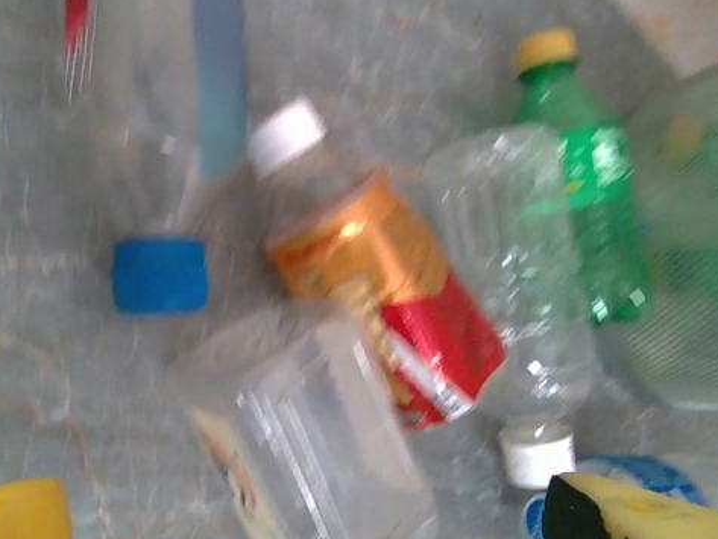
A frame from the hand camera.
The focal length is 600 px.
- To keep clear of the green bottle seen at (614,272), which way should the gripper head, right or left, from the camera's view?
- left
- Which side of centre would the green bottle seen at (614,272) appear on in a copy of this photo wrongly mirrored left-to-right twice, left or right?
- right
